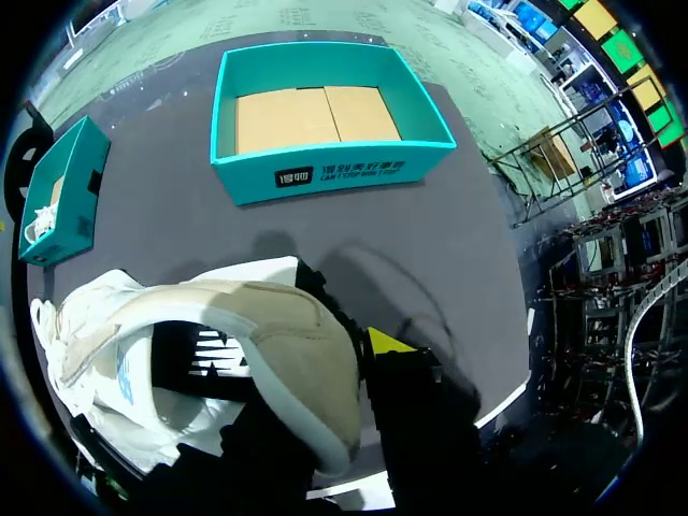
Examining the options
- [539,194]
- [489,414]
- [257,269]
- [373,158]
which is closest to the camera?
[257,269]

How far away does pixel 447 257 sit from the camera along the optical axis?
432 mm

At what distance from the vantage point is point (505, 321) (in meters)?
0.441

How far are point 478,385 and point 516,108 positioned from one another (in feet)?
11.742

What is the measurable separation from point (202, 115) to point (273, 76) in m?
0.185

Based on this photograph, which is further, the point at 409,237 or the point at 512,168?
the point at 512,168

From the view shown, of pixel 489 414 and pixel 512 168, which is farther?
pixel 512 168

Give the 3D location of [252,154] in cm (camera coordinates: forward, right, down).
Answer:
(24.1, -11.3, -11.3)

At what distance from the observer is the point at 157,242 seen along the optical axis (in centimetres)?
31.5

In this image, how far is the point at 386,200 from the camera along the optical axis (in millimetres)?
426

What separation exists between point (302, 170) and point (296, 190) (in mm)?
66

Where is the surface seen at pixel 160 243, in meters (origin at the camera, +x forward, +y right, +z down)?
(0.316, -0.341, -0.009)

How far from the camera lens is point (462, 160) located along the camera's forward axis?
19.84 inches

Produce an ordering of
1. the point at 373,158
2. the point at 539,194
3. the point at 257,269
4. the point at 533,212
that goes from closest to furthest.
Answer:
the point at 257,269, the point at 373,158, the point at 533,212, the point at 539,194

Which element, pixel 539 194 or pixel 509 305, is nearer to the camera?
pixel 509 305

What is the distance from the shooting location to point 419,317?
39.5cm

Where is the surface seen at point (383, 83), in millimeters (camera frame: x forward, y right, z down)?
(451, 91, -407)

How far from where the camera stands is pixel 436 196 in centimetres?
45.7

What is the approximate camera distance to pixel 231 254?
13.64 inches

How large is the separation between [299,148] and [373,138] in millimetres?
247

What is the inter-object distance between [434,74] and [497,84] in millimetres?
1464

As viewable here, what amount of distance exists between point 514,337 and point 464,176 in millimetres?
436

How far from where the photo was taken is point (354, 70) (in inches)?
16.18
